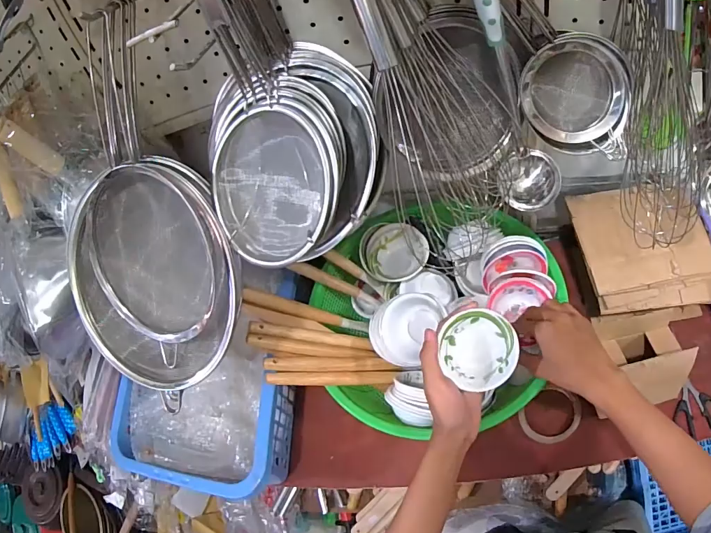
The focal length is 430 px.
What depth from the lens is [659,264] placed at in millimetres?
468

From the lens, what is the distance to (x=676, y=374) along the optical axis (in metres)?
0.429

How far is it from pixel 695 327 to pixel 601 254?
259 millimetres

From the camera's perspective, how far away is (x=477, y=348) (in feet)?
1.478

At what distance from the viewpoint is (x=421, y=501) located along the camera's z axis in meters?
0.387

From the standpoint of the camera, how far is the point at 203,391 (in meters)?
0.651

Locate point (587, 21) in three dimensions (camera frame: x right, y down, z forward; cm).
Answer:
(22.5, -27.1, 35.6)

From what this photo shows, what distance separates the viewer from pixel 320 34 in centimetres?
41.4

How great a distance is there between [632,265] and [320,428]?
52.9 cm

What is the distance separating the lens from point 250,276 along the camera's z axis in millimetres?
630

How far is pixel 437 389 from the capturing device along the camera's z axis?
413 mm

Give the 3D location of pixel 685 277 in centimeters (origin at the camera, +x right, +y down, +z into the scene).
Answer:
(44.0, 1.0, 45.6)

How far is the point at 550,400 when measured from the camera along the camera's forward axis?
55.6 centimetres

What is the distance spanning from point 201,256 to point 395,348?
247 millimetres

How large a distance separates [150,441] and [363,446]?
0.366 metres

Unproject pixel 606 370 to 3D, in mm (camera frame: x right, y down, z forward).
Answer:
(260, 111, 387)
